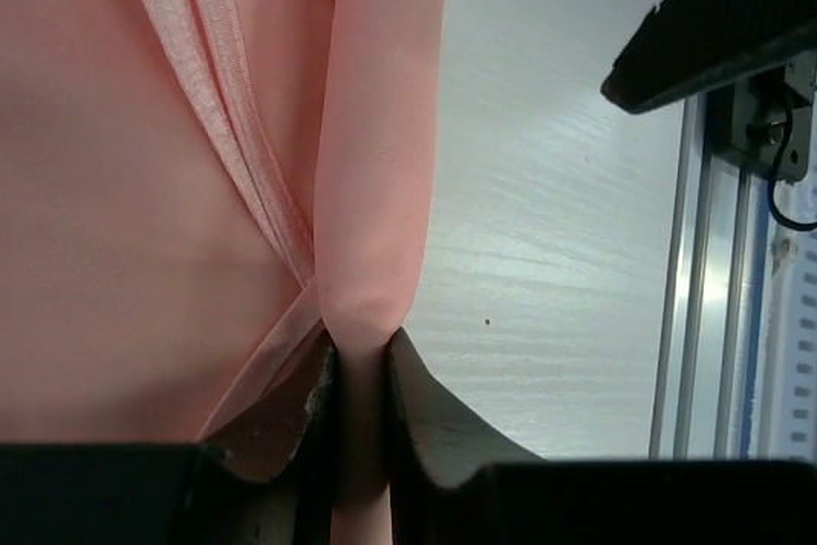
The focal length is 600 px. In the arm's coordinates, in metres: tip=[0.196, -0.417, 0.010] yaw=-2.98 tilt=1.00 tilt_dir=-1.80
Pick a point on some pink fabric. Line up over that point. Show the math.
Pink fabric: pixel (152, 109)
Where the gripper would land: (344, 338)
Error right in the image ≈ -0.048 m
Error up in the image ≈ 0.052 m
Image right, in the arm's axes = (cos(yaw), sin(yaw)) = (cos(-2.98), sin(-2.98)) = (-0.987, -0.161)
Image up, in the arm's axes = (-sin(yaw), cos(yaw)) = (0.161, -0.987)
Move = error right * image right + error up * image up = -0.048 * (-0.987, -0.161) + 0.052 * (0.161, -0.987) = (0.056, -0.044) m
New position = tip + move = (0.196, -0.417) + (0.056, -0.044) = (0.252, -0.461) m
Length of the move = sqrt(0.056^2 + (-0.044)^2) = 0.071 m
Lined up before the move (within 0.02 m)? 0.071 >= 0.02, so no
